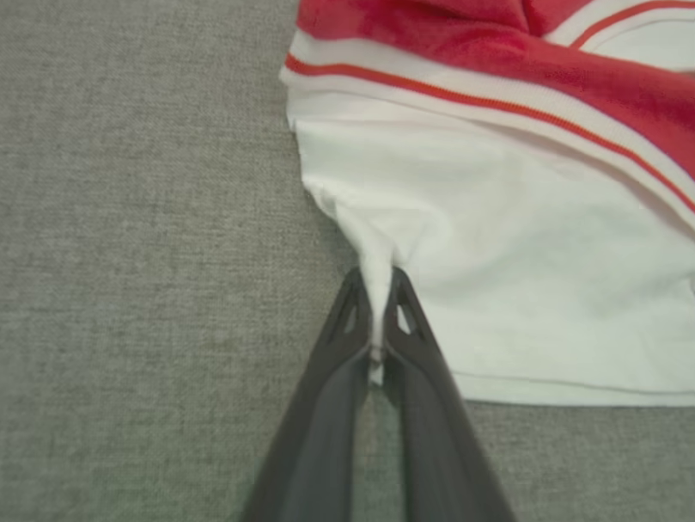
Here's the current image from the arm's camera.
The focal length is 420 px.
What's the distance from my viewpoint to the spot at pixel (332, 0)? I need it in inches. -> Roughly 4.1 inches
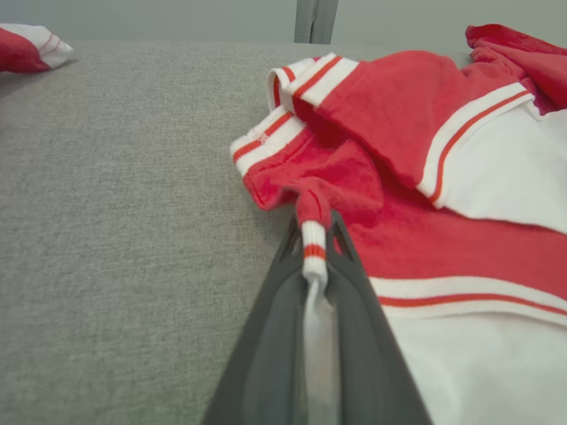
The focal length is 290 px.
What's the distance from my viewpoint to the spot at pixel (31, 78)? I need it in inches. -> Roughly 7.7 inches
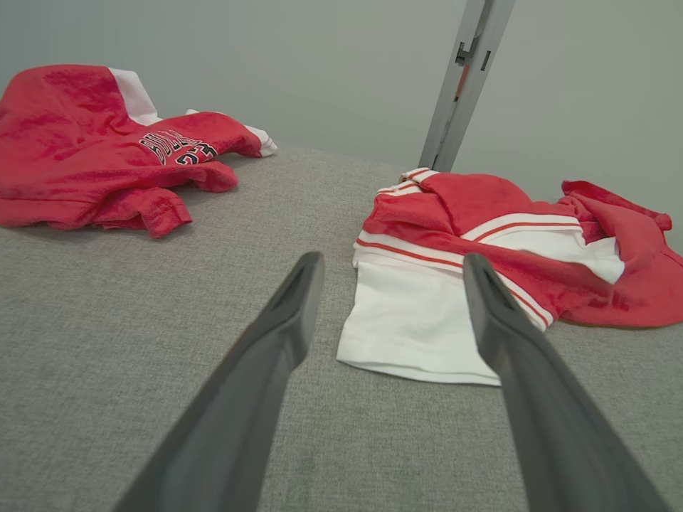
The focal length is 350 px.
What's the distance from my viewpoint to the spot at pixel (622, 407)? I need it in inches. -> Roughly 7.8 inches
